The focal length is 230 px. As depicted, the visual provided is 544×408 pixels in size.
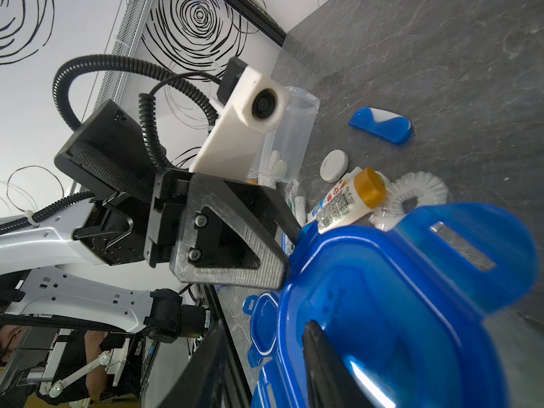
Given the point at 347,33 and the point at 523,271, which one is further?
the point at 347,33

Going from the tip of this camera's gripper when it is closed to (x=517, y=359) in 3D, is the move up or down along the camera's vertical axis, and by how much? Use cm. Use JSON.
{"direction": "down", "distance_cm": 4.2}

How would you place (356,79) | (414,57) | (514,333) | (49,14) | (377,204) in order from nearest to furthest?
1. (514,333)
2. (377,204)
3. (414,57)
4. (356,79)
5. (49,14)

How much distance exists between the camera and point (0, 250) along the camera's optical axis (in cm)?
23.7

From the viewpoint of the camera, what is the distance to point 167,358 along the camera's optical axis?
2.302 feet

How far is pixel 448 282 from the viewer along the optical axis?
0.224ft

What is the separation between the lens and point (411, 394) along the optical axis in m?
0.067

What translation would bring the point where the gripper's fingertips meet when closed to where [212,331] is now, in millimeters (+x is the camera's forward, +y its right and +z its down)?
(-10, -20, -5)

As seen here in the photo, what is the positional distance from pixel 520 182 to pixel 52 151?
0.862m

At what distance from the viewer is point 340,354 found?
0.273ft

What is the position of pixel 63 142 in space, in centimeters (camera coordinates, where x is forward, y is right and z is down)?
(57.7, -54.6, -15.0)

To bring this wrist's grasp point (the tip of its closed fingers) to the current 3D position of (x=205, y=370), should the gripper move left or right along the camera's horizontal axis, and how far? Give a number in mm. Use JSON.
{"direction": "left", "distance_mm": 17}

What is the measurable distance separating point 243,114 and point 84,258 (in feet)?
0.798

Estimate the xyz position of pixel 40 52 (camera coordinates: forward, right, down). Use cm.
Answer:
(52.6, -55.8, -34.0)

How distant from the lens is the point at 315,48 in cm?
51.6

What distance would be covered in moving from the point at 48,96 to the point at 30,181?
0.687ft

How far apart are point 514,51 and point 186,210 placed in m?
0.298

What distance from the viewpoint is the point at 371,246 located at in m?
0.087

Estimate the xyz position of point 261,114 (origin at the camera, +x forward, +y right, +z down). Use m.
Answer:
(0.159, -0.007, -0.059)

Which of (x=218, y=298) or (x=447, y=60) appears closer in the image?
(x=447, y=60)

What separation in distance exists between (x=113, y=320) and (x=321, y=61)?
615 millimetres

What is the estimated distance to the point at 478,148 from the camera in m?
0.203

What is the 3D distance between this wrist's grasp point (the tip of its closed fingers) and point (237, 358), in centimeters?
37.4

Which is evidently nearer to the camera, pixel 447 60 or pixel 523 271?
pixel 523 271

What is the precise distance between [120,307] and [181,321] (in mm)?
131

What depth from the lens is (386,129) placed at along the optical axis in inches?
10.97

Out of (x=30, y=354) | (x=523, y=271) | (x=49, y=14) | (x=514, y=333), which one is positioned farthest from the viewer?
(x=30, y=354)
